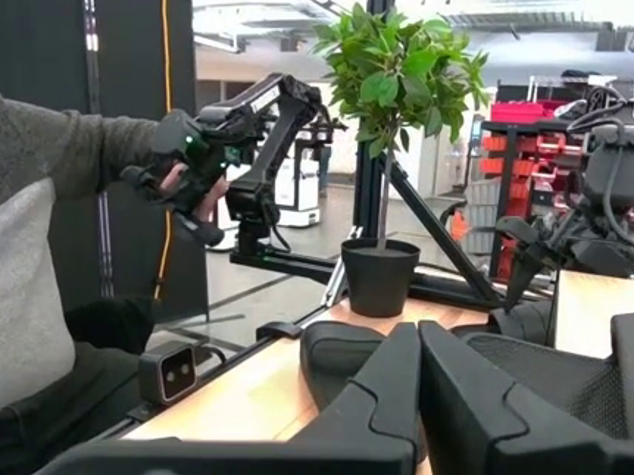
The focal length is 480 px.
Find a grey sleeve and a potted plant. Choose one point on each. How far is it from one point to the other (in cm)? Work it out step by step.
Grey sleeve: at (87, 146), depth ≈ 67.9 cm
Potted plant: at (403, 75), depth ≈ 54.9 cm
Difference across the image ≈ 45.1 cm
Depth difference = 67.9 - 54.9 = 13.0 cm
Straight-line distance = √(difference across the image² + depth difference²) = √(45.1² + 13.0²) = 46.9 cm
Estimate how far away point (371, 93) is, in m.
0.559
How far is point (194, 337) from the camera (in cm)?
229.4
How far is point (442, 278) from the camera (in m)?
0.748
